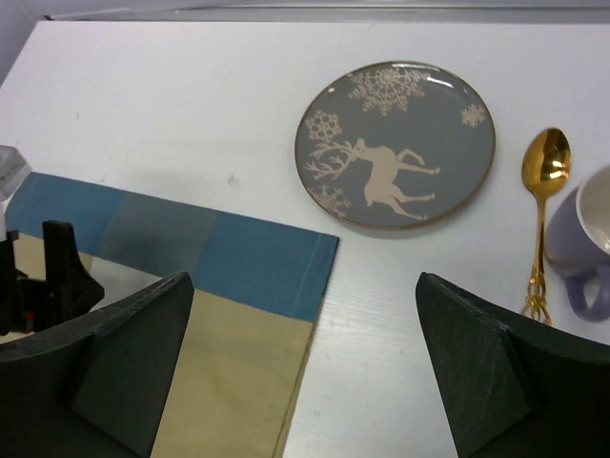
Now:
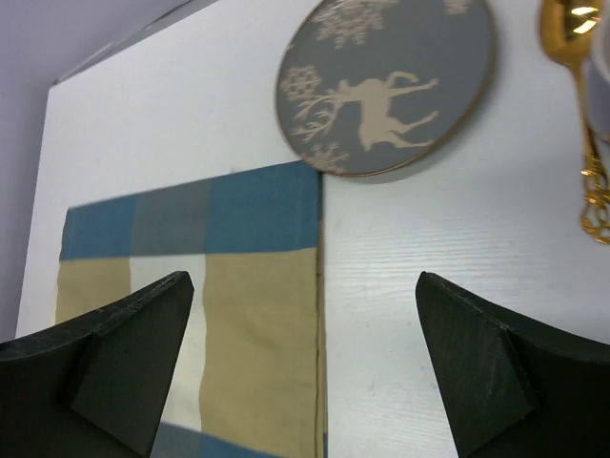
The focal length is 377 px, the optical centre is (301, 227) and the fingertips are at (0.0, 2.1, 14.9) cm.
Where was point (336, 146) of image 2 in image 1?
[341, 192]
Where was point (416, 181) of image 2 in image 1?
[403, 245]
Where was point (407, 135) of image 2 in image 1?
[405, 204]
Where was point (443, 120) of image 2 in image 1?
[439, 204]
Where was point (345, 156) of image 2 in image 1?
[348, 203]
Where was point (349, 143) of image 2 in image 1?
[353, 194]
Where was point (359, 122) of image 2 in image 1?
[367, 180]
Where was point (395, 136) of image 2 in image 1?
[395, 202]
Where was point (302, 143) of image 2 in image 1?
[312, 179]
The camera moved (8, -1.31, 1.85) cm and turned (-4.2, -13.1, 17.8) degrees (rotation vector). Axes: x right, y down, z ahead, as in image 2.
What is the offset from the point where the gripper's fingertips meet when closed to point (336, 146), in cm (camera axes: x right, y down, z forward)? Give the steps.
Same point in image 1: (341, 192)
Lens distortion: small
Corrected for the turn = (341, 192) rotated by (4.2, 13.1, -17.8) degrees = (413, 137)
Shift in x = 413 - 336 = 77 px
Pixels from centre = 413 - 301 = 112 px
Depth = (focal length * move right - pixels from centre * move ahead) / shift = (377 * 8 - 112 * 1.85) / 77 = (3016 - 207.2) / 77 = 2808.8 / 77 = 36.5 cm
Right of the camera = (x - centre x) * depth / focal length = (336 - 301) * 36.5 / 377 = 3.4 cm
Down from the camera = (y - centre y) * depth / focal length = (146 - 227) * 36.5 / 377 = -7.8 cm
Offset = (right, down, depth) - fingertips = (3.4, -7.8, 36.5) - (0.0, 2.1, 14.9) = (3.4, -9.9, 21.6) cm
Is that point where the fingertips would close? no
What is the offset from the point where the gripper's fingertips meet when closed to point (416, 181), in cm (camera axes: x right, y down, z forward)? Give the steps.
Same point in image 1: (403, 245)
Lens distortion: small
Corrected for the turn = (403, 245) rotated by (4.2, 13.1, -17.8) degrees = (499, 169)
Shift in x = 499 - 416 = 83 px
Pixels from centre = 499 - 301 = 198 px
Depth = (focal length * move right - pixels from centre * move ahead) / shift = (377 * 8 - 198 * 1.85) / 83 = (3016 - 366.3) / 83 = 2649.7 / 83 = 31.9 cm
Right of the camera = (x - centre x) * depth / focal length = (416 - 301) * 31.9 / 377 = 9.7 cm
Down from the camera = (y - centre y) * depth / focal length = (181 - 227) * 31.9 / 377 = -3.9 cm
Offset = (right, down, depth) - fingertips = (9.7, -3.9, 31.9) - (0.0, 2.1, 14.9) = (9.7, -6.0, 17.0) cm
Is that point where the fingertips would close? no
